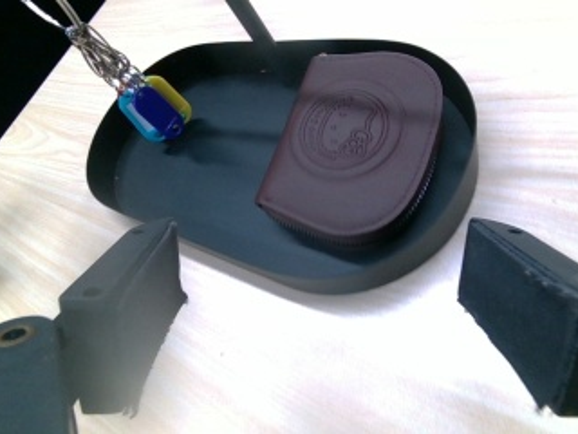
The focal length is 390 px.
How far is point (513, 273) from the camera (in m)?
0.08
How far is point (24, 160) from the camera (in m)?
0.43
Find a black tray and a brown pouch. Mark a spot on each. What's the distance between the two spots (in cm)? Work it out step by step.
Black tray: pixel (188, 179), depth ≈ 29.5 cm
Brown pouch: pixel (342, 187), depth ≈ 19.9 cm
Difference in the image plane ≈ 10.2 cm
Depth difference = 29.5 - 19.9 = 9.6 cm
Total distance = √(difference in the image plane² + depth difference²) = √(10.2² + 9.6²) = 14.0 cm
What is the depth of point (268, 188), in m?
0.22
